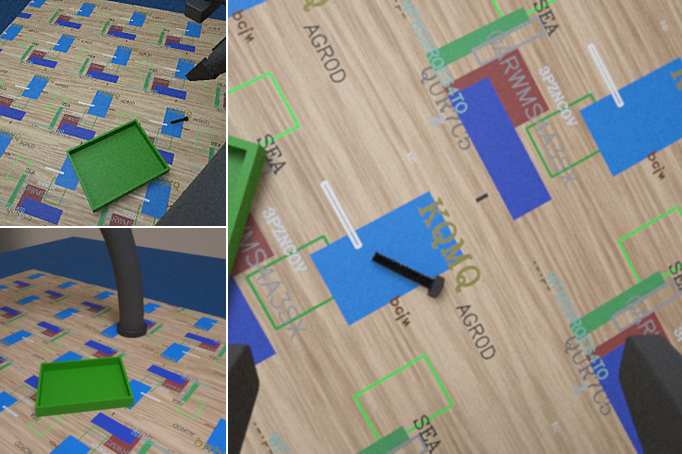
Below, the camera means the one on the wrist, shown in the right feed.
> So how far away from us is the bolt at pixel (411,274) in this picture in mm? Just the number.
305
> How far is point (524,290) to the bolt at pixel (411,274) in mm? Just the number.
76
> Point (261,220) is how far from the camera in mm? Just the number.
299
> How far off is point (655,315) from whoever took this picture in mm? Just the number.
341
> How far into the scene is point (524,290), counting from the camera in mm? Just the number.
326
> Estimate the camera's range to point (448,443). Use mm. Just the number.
316
